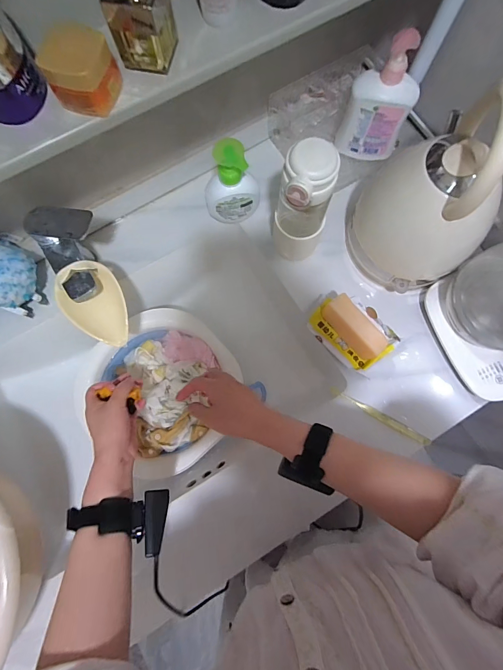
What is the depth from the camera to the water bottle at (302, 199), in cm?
49.7
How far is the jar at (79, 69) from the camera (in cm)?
30.3
